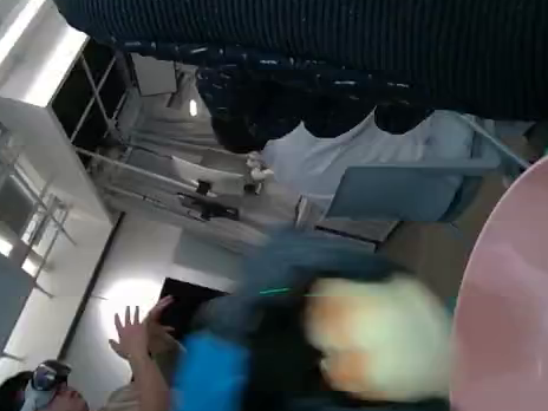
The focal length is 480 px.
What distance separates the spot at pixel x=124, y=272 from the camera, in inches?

159.6 inches

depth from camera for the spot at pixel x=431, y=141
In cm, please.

125.2 centimeters

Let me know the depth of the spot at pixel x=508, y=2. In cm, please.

6.2 centimeters

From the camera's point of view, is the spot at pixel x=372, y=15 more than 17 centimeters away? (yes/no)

no

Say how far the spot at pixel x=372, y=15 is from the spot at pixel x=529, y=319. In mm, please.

302 millimeters

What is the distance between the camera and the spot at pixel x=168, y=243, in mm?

4120 millimeters

